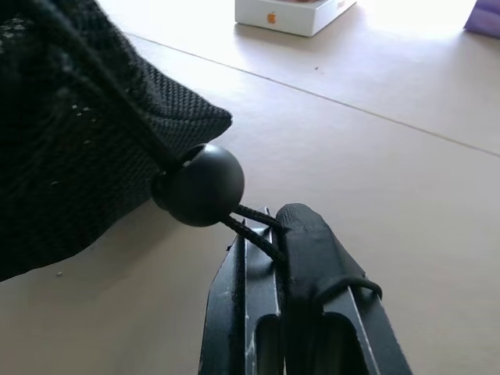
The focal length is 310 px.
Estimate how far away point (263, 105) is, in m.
0.257
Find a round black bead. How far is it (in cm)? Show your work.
Position in the image: (204, 191)
Opposite edges: (170, 212), (237, 161)
Size in the image = sqrt((237 - 170)**2 + (212 - 161)**2) = 84 px
Actual size ~ 2.0 cm
Depth = focal length * actual size / size in the image = 310 * 2.0 / 84 = 7.4 cm
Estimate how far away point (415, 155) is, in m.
0.211
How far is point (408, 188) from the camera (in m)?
0.189
